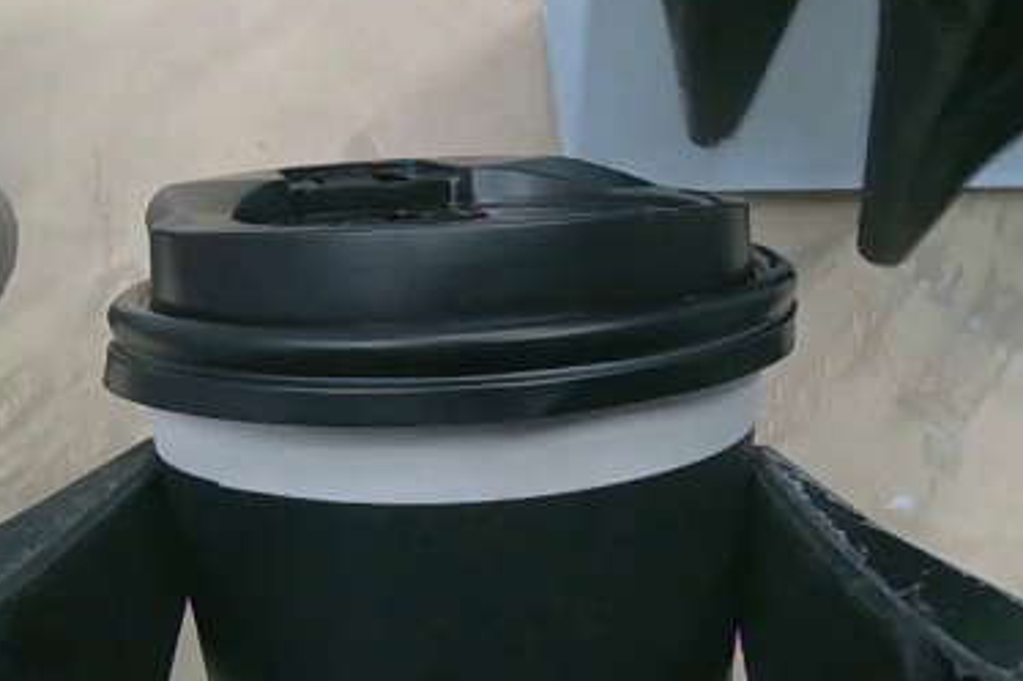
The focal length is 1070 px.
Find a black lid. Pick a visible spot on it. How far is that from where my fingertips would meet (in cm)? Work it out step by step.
Where the fingertips would meet: pixel (461, 475), depth ≈ 14.8 cm
Black lid: pixel (532, 288), depth ≈ 10.5 cm
Forward = object depth - fingertip depth = 10.5 - 14.8 = -4.3 cm
Right of the fingertips ≈ 0.9 cm
Down from the fingertips ≈ -2.5 cm
Total distance = √(forward² + right² + down²) = √((-4.3)² + 0.9² + (-2.5)²) = 5.1 cm
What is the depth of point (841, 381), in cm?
34.8
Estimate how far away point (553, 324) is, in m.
0.104
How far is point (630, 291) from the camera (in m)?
0.110
